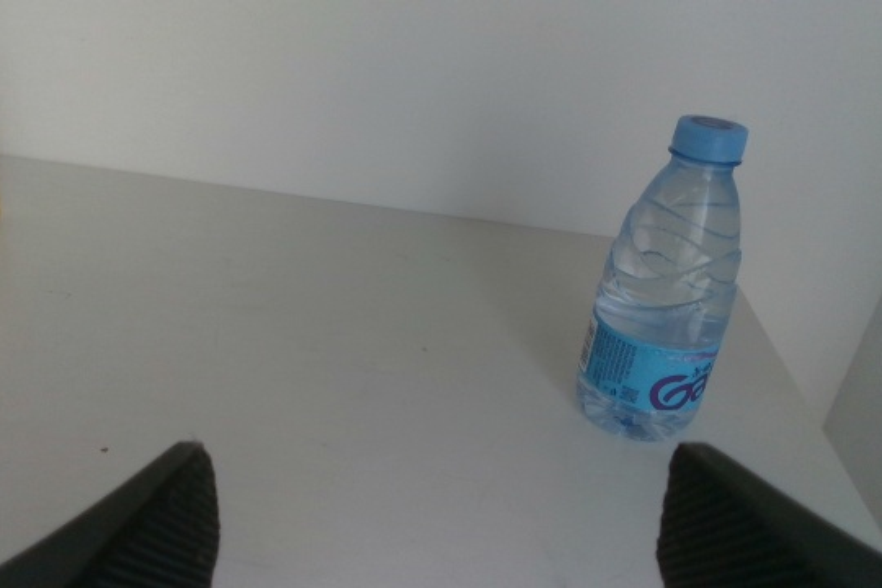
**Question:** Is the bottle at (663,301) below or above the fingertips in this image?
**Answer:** above

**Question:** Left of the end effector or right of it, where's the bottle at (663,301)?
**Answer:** right

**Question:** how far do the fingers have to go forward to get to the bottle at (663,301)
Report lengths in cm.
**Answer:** 22.8

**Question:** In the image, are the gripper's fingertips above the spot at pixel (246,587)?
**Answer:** yes

